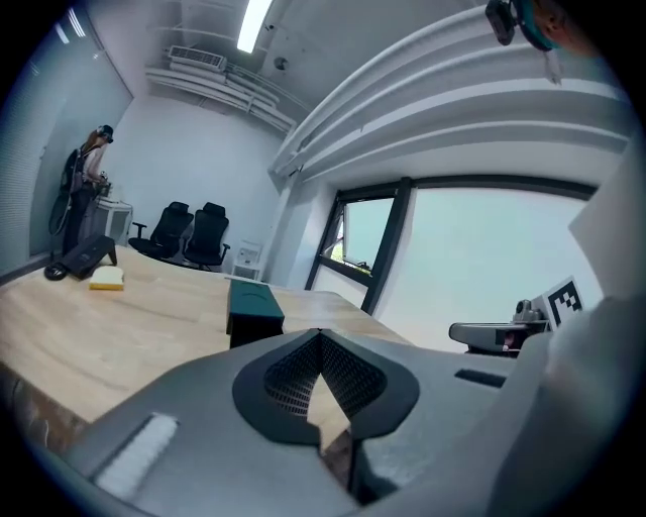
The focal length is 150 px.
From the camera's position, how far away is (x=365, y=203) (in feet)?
5.409

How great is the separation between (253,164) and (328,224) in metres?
1.712

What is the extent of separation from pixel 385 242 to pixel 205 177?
8.631 feet

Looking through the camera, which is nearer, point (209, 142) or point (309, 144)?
point (309, 144)

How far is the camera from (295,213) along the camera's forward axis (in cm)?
221.5

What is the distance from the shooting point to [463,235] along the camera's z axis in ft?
2.563

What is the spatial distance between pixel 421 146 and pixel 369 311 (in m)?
1.224

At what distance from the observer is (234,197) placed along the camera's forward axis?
217.4 cm

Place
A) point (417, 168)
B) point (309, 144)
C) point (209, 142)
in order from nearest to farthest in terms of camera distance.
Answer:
point (417, 168) < point (309, 144) < point (209, 142)

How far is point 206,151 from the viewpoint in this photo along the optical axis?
174.7cm

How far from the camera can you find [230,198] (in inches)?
84.37

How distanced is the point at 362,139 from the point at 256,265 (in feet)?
7.038

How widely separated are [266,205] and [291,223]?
2.240 feet

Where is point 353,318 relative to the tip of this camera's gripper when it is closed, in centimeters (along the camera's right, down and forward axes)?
(15.2, 25.8, 61.6)

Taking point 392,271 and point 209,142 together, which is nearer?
point 392,271

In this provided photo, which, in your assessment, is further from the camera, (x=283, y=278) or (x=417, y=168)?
(x=283, y=278)

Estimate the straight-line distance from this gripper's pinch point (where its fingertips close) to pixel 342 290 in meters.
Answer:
1.475

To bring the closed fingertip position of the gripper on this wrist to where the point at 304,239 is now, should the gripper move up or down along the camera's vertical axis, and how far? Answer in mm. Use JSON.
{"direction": "up", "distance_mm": 254}

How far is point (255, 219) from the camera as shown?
244.6 cm

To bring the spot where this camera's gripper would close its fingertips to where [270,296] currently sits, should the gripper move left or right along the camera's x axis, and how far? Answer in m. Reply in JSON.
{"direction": "left", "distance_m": 0.188}

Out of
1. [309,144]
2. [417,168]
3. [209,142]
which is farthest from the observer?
[209,142]

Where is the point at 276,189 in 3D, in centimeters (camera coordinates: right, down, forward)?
(-81.4, -120.0, 252.2)

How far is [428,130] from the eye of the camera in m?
0.718

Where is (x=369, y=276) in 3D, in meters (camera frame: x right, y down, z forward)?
(0.395, 0.160, 1.219)

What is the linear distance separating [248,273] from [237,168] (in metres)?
1.795

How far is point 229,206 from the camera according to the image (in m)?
2.161

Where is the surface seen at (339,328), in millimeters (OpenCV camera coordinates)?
(71, 290, 578)
